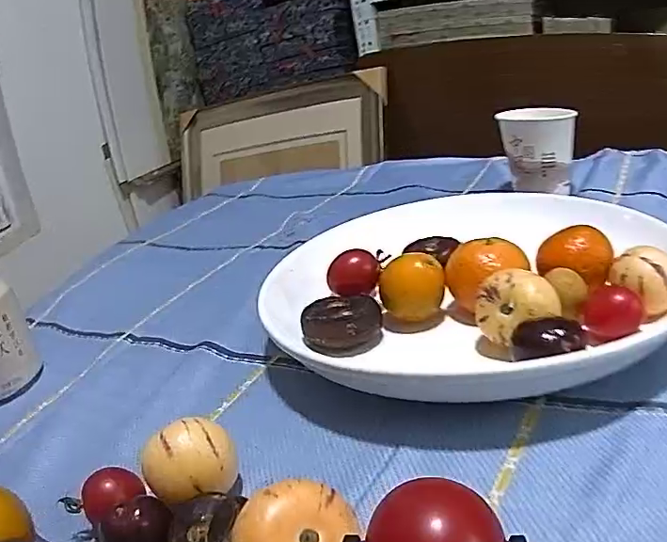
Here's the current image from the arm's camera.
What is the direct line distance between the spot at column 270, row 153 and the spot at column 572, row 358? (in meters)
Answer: 1.428 m.
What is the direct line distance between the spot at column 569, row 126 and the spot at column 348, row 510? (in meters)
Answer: 0.422 m.
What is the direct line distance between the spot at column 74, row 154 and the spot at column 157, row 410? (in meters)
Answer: 1.379 m.
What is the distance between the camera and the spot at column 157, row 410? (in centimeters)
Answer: 31.6 cm.
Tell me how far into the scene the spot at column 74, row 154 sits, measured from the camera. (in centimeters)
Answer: 147.6 cm.
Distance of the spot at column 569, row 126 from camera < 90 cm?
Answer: Yes.
